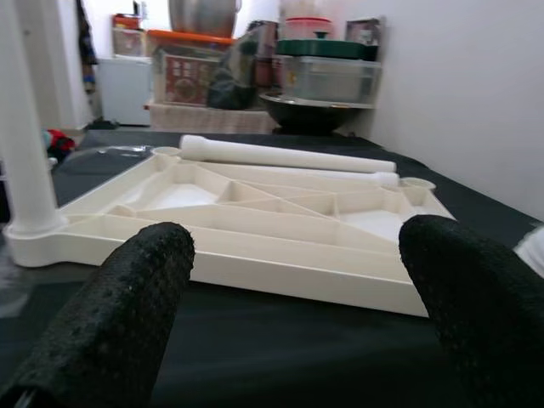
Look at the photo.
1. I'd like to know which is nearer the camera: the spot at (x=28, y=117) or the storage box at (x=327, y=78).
spot at (x=28, y=117)
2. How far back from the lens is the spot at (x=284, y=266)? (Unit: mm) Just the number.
312
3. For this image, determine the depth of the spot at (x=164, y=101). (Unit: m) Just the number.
1.278
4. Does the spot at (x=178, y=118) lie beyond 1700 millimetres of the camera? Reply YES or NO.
NO
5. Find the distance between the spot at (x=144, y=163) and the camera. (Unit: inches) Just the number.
21.8
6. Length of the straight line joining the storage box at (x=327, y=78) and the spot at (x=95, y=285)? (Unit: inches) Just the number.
41.2
